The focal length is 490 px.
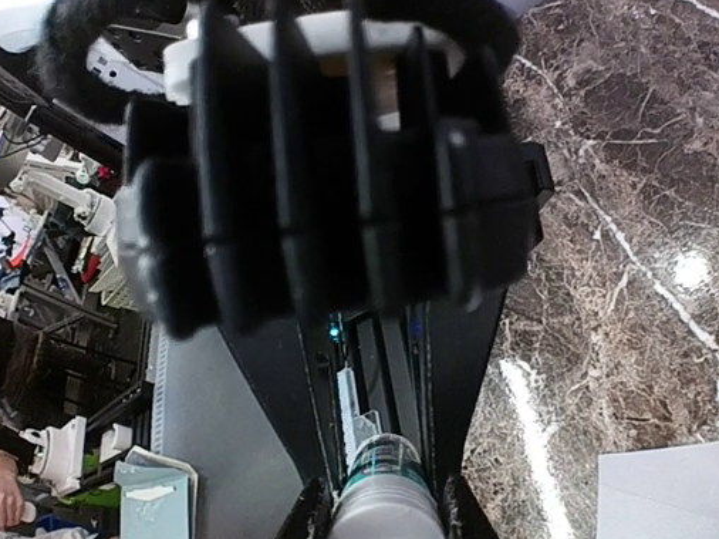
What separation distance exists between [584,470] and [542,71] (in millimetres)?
374

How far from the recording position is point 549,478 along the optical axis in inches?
11.57

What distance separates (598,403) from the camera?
293 mm

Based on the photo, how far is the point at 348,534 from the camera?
0.270ft

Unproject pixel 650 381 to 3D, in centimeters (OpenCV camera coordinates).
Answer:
(18.8, 7.5, 27.3)

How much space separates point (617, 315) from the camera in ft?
1.008

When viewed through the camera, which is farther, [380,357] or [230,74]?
[380,357]

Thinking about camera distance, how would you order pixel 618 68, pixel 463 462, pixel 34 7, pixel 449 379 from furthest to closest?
pixel 618 68 → pixel 463 462 → pixel 34 7 → pixel 449 379

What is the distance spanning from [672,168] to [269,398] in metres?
0.345

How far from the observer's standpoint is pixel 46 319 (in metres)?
2.908

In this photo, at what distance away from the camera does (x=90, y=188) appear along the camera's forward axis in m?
1.157

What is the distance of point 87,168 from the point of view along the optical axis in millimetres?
1061

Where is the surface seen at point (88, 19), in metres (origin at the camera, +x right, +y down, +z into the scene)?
(-0.022, -0.020, 0.032)

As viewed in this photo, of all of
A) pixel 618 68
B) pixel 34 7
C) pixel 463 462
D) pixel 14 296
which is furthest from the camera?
pixel 14 296

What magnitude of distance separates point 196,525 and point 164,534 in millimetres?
65

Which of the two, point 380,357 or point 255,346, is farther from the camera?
point 380,357

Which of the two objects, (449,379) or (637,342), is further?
(637,342)

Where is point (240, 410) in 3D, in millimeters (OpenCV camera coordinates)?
(-142, 167, 553)

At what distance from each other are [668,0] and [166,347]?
2.735 feet

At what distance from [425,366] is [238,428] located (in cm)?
49.0

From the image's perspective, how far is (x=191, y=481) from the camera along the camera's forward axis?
1.798 feet

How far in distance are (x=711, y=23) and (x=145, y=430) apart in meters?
0.907

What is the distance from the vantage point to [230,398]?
0.576 m
